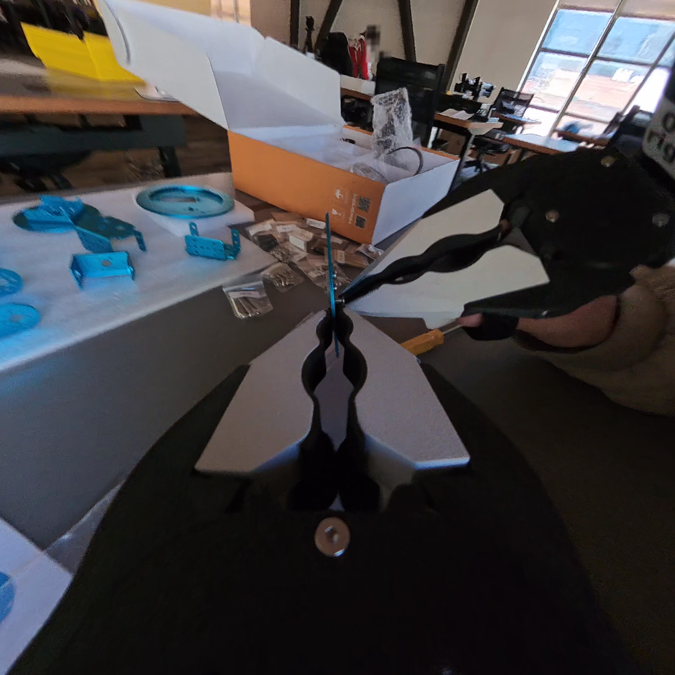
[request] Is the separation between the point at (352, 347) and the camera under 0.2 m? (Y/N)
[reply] Y
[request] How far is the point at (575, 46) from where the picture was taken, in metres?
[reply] about 4.073 m
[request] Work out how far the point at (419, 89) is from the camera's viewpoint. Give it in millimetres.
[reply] about 1800 mm
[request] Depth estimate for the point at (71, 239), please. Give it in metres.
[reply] about 0.322 m
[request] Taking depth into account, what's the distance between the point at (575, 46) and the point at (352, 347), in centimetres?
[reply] about 668.5 cm
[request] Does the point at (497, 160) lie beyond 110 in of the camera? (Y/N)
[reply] Y
